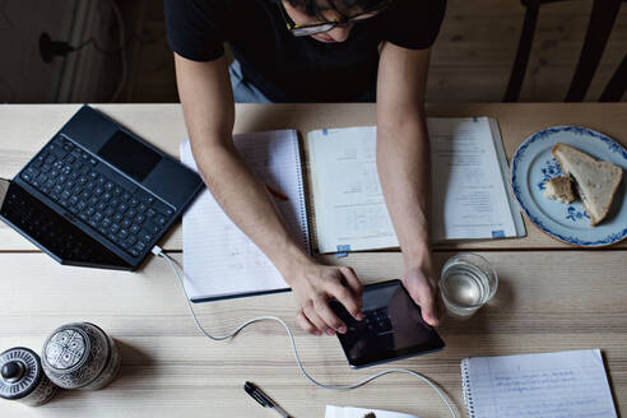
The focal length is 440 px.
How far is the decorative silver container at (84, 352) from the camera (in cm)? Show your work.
Opposite edges: (40, 356), (119, 356)
Real size ≈ 12.4 cm
Size in the image = 119 - 40 = 79 px
Distance = focal length * real size / size in the image = 440 * 12.4 / 79 = 69.1 cm
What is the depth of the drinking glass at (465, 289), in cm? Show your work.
Opposite edges: (468, 253), (468, 316)
Real size ≈ 12.1 cm
Size in the image = 316 - 253 = 63 px
Distance = focal length * real size / size in the image = 440 * 12.1 / 63 = 84.5 cm
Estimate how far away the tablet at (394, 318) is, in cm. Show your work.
Opposite edges: (344, 355), (438, 334)
Real size ≈ 17.0 cm
Size in the image = sqrt((438 - 344)^2 + (355 - 334)^2) = 96 px
Distance = focal length * real size / size in the image = 440 * 17.0 / 96 = 77.9 cm
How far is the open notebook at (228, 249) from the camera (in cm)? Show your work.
Opposite edges: (244, 133), (244, 296)
Real size ≈ 32.8 cm
Size in the image = 296 - 133 = 163 px
Distance = focal length * real size / size in the image = 440 * 32.8 / 163 = 88.5 cm
